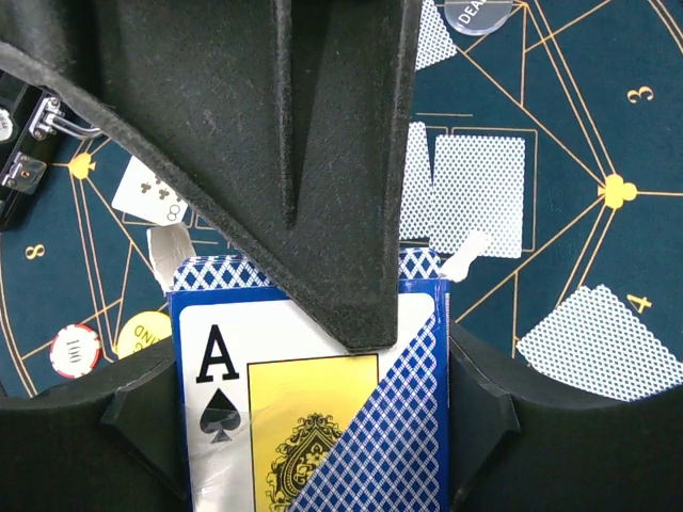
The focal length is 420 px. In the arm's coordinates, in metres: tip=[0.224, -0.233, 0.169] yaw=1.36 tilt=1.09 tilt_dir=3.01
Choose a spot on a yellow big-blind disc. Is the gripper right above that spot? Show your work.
Yellow big-blind disc: at (147, 328)
Going straight down, the gripper lands at: (326, 314)
Offset right in the image ≈ -0.163 m
Offset up in the image ≈ 0.003 m
Image right, in the arm's axes = (cos(yaw), sin(yaw)) = (cos(1.36), sin(1.36)) = (0.209, 0.978)
Image up, in the arm's axes = (-sin(yaw), cos(yaw)) = (-0.978, 0.209)
Move = offset right × image right + offset up × image up = -0.163 × (0.209, 0.978) + 0.003 × (-0.978, 0.209) = (-0.037, -0.159) m
New position = tip + move = (0.224, -0.233) + (-0.037, -0.159) = (0.187, -0.392) m
Distance to move = √((-0.037)² + (-0.159)²) = 0.163 m
Lined up (within 0.02 m)? 0.163 ≥ 0.02, so no
